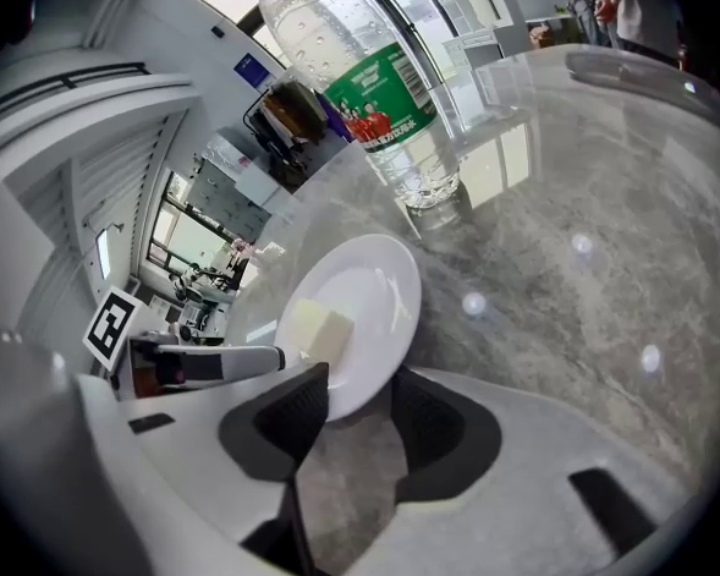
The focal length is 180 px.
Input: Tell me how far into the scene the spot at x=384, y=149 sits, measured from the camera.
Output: 105 millimetres
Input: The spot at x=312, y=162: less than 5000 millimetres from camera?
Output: Yes
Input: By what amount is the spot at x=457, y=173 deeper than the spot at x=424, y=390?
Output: 50 millimetres
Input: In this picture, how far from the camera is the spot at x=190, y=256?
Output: 3228 millimetres
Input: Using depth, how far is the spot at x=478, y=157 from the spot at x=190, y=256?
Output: 5034 millimetres
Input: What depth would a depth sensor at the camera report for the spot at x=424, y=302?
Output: 116 millimetres
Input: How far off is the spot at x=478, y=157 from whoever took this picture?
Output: 133 millimetres
